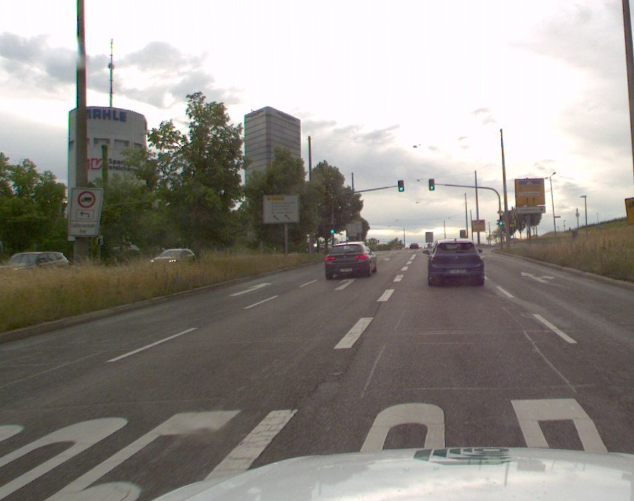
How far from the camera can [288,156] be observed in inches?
1787

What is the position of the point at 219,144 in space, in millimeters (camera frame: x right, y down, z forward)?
(-4106, -4825, 28425)

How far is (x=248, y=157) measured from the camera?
95.9 ft

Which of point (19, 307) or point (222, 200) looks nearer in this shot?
point (19, 307)

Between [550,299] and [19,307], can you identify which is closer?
[550,299]

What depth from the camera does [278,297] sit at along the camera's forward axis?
17363mm

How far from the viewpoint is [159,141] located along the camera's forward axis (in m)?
28.2

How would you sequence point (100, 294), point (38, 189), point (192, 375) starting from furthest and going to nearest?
point (38, 189) > point (100, 294) > point (192, 375)

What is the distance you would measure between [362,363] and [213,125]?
22922 mm

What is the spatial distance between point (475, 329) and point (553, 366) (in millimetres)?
2876

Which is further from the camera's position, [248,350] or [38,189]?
[38,189]

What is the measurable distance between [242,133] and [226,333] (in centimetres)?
1884

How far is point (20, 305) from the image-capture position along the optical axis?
1396 cm

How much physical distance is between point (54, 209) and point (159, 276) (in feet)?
116

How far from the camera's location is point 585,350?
6.89m

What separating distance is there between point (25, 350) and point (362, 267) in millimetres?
12716

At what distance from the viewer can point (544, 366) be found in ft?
20.8

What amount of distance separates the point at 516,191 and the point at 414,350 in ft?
105

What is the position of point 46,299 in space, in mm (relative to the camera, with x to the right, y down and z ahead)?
(-5730, 1030, 14816)

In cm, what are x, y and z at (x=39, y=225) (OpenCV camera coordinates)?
(-2110, -211, 5309)

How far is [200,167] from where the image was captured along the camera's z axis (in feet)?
94.3

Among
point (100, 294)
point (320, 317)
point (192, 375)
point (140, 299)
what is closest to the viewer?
point (192, 375)

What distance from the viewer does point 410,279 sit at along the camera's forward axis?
20.3 meters
